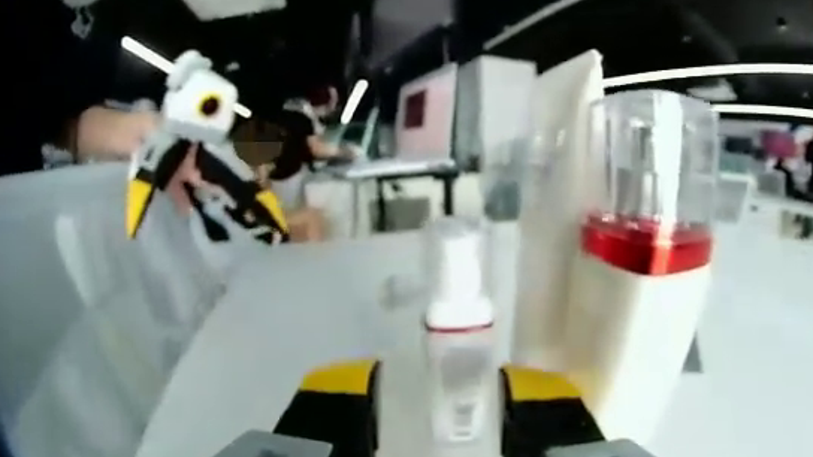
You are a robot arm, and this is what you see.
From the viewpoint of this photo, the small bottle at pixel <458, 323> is 119 mm away.
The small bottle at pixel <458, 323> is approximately 27 mm in width.
